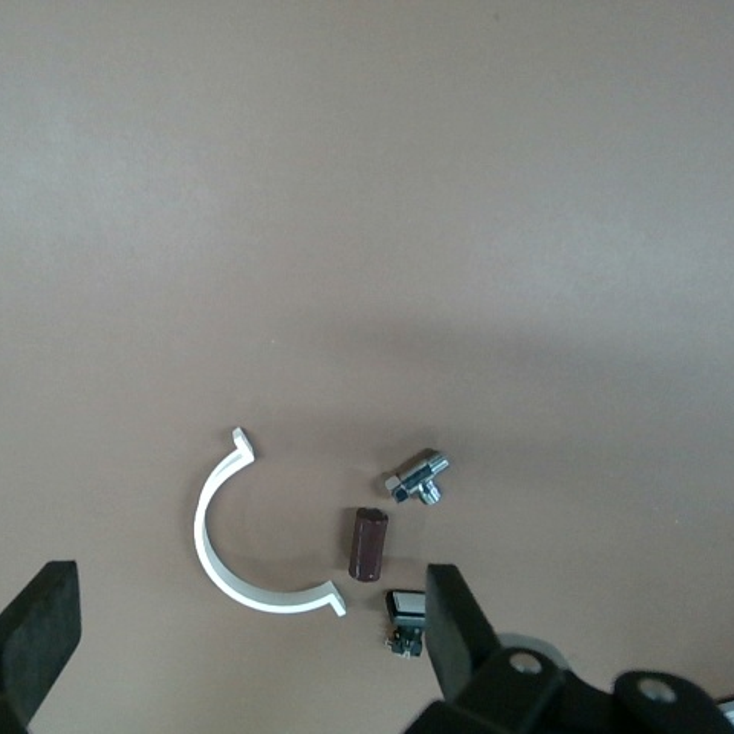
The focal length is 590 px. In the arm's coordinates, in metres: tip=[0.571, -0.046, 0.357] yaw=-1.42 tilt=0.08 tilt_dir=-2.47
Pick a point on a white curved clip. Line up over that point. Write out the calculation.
White curved clip: at (279, 603)
Spot straight below the gripper: (260, 378)
Offset right in the picture: about 0.012 m
Offset up in the picture: about -0.210 m
Picture right, in the arm's axes = (cos(yaw), sin(yaw)) = (cos(-1.42), sin(-1.42)) = (0.150, -0.989)
Picture up, in the arm's axes = (-sin(yaw), cos(yaw)) = (0.989, 0.150)
Move = offset right * picture right + offset up * picture up = 0.012 * (0.150, -0.989) + (-0.210) * (0.989, 0.150) = (-0.206, -0.043) m
Goal = tip + move = (0.571, -0.046) + (-0.206, -0.043) = (0.365, -0.089) m
Length of the move = sqrt((-0.206)^2 + (-0.043)^2) = 0.210 m
Lined up already (within 0.02 m)? 0.210 >= 0.02, so no
